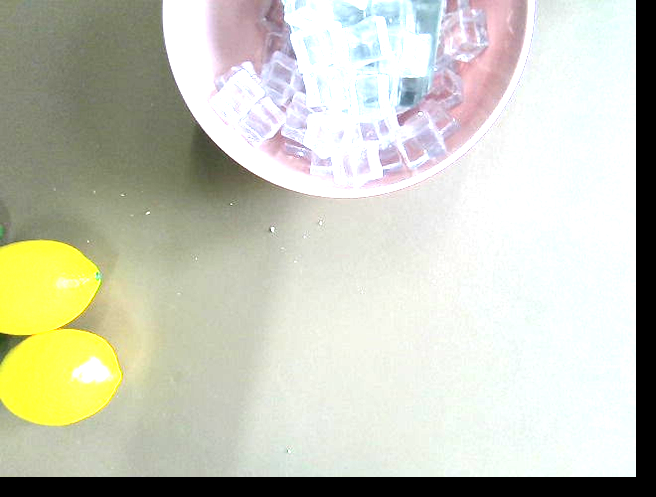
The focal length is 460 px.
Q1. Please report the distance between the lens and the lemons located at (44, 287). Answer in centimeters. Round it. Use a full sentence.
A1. The estimated depth of the lemons located at (44, 287) from the camera is 31 cm.

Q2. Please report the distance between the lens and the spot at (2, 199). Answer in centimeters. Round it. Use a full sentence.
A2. Seen from the camera, the spot at (2, 199) lies at a depth of 37 cm.

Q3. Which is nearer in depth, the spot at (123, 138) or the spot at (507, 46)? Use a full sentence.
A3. Of the two, the spot at (123, 138) and the spot at (507, 46), the one nearest the camera is the spot at (507, 46).

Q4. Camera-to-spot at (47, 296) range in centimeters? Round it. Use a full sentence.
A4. The estimated depth of the spot at (47, 296) from the camera is 31 cm.

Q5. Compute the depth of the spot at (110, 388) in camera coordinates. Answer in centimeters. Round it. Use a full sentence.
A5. The distance between the lens and the spot at (110, 388) is 33 cm.

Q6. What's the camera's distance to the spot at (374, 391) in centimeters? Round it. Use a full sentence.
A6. The spot at (374, 391) appears at a camera distance of 36 cm.

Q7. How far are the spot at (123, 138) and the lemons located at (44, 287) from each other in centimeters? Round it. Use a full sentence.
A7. The vector from the spot at (123, 138) to the lemons located at (44, 287) has a length of 13 cm.

